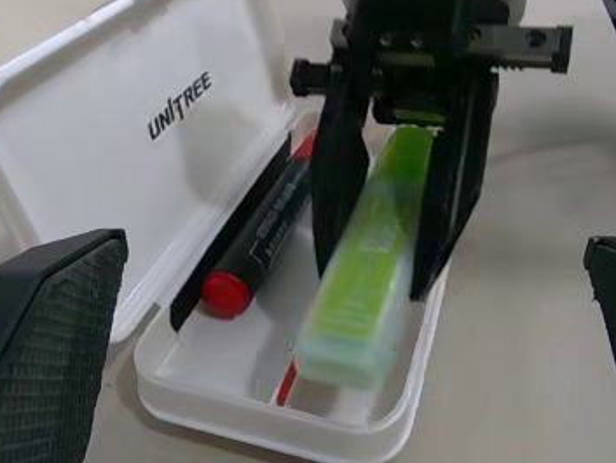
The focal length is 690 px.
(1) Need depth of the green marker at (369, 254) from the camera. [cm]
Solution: Around 21.6 centimeters.
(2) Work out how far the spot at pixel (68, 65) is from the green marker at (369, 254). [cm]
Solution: About 10.4 centimeters.
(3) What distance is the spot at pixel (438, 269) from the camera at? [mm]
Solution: Looks like 212 millimeters.
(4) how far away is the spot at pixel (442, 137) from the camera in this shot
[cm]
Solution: About 21.3 centimeters from the camera.
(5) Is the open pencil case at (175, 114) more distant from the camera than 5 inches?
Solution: yes
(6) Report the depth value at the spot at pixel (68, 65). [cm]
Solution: 19.2 centimeters, roughly.
